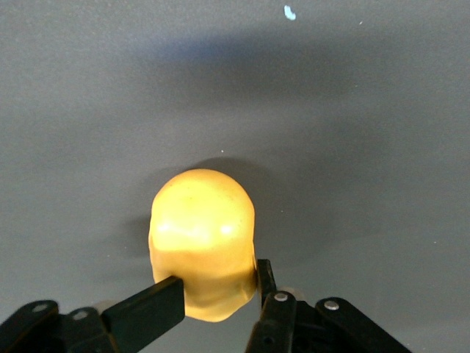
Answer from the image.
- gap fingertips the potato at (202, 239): 2 inches
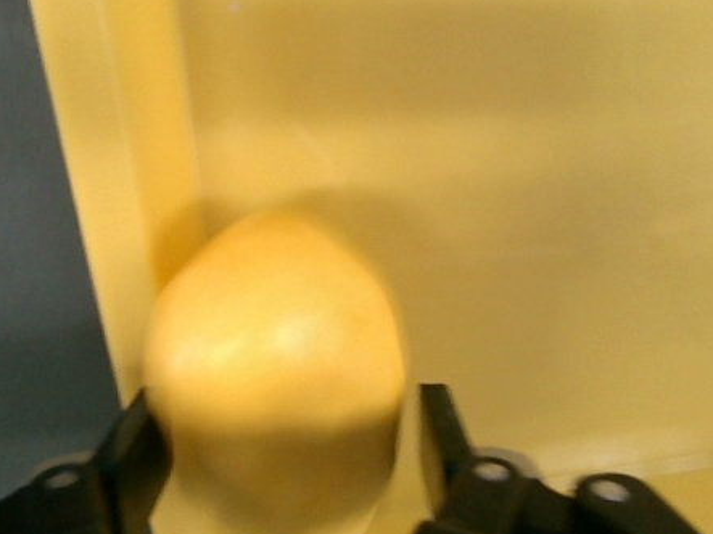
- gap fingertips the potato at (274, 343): 2 inches
